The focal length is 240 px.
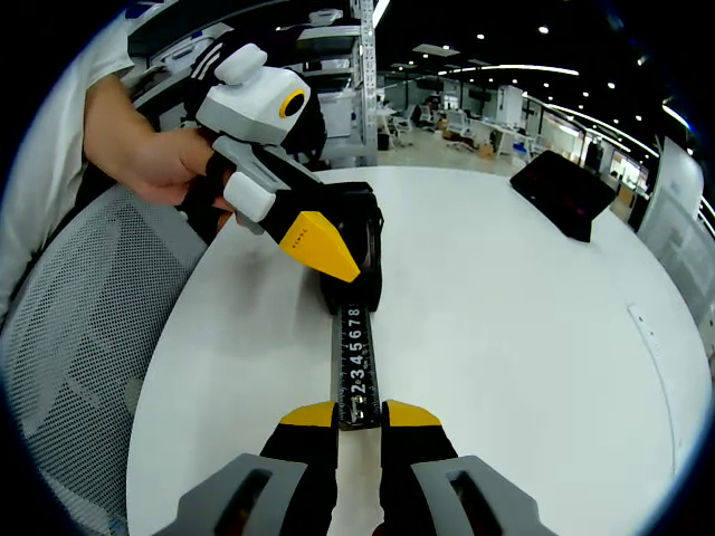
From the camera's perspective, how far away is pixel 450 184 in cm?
39.3

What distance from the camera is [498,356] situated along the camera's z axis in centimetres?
15.3

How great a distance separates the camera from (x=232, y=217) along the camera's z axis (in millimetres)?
338

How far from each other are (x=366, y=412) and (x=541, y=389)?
13.6 cm

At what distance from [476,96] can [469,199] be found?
5.957 m

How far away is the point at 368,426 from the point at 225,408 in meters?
0.102

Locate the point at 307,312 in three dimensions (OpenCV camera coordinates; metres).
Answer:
(-0.045, 0.024, 0.192)

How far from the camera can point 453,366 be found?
5.96 inches

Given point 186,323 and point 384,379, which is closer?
point 384,379

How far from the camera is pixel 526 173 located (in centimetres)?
39.3

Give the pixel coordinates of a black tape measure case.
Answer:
[355, 251]

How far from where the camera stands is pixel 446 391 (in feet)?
0.456

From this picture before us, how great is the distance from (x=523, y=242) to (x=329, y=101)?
107.4 centimetres

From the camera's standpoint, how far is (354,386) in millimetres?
119

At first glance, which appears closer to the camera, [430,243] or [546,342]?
[546,342]

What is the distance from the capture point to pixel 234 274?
23.0 cm

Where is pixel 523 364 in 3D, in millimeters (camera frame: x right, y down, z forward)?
(126, 64, 145)

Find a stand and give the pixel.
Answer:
(564, 193)

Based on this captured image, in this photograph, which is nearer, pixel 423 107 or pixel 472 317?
pixel 472 317
